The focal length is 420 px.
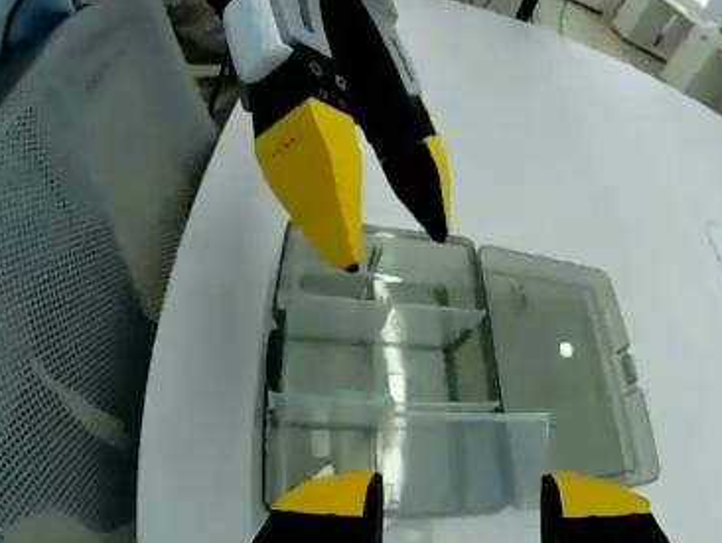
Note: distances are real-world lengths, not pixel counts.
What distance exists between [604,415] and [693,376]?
146 millimetres

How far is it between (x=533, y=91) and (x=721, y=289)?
0.349m

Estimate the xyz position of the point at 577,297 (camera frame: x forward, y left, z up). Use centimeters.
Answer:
(26.7, -15.2, -1.8)

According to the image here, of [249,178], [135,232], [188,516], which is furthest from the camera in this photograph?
[249,178]

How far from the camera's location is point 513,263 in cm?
26.6

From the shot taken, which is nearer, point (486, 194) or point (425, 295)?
point (425, 295)

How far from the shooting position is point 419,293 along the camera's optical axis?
0.280m

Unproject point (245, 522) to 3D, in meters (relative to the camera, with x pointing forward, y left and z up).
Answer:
(0.187, 0.069, -0.128)

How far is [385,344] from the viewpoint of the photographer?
255mm

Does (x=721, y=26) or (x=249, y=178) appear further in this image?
(x=721, y=26)

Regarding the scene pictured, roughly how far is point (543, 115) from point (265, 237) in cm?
37.0

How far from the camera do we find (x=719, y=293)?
33.8 cm

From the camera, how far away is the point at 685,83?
2432 mm

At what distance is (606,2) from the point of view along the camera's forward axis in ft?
10.916

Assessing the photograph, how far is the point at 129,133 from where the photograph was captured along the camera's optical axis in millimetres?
258

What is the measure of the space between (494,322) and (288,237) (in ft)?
0.432

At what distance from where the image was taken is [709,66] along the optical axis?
2.215 m

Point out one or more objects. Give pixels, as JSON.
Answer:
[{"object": "clear divider", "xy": [415, 476]}]
